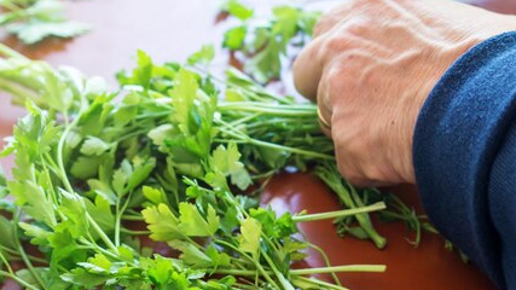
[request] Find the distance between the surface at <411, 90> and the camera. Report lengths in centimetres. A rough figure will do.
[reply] I'd say 61 centimetres.
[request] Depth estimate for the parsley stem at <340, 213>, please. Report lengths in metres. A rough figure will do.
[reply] 0.62 metres, roughly.
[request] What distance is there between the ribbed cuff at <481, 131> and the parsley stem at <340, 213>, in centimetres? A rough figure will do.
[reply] It's about 9 centimetres.
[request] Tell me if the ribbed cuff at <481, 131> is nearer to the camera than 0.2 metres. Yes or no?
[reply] no
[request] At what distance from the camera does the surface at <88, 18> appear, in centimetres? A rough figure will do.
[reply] Roughly 74 centimetres.
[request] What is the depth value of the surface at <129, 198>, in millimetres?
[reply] Maybe 618 millimetres.
